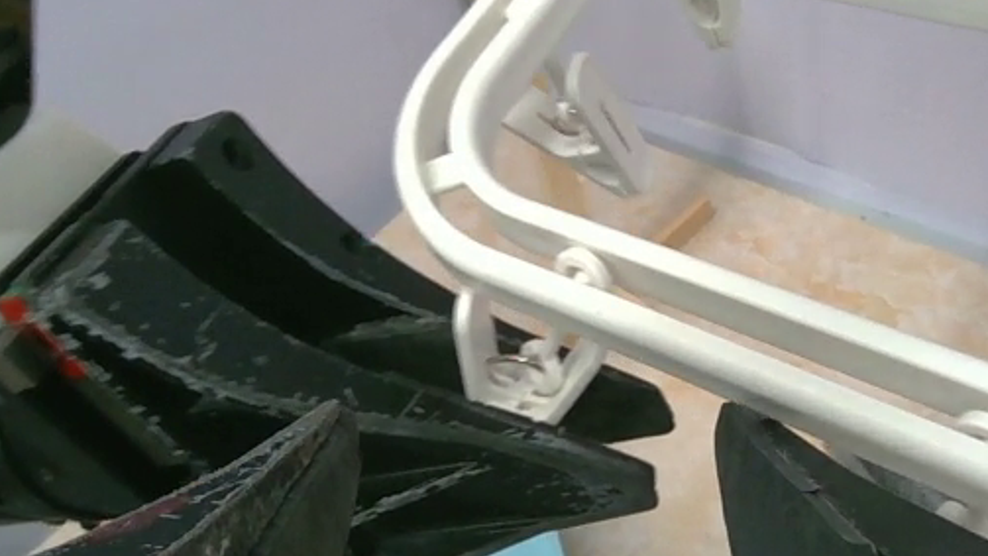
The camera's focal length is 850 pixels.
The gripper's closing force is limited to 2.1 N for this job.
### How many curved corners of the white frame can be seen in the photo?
One curved corner of the white frame can be seen.

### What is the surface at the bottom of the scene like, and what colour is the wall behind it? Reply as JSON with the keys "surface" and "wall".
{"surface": "beige, marble-patterned", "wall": "pale lavender"}

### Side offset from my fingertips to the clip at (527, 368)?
Left 4 mm

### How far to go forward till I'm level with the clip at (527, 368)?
26 mm

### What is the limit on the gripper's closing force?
2.1 N

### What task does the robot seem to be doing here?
A black robot gripper seems to be gripping or handling a clip that hangs from a white plastic frame.

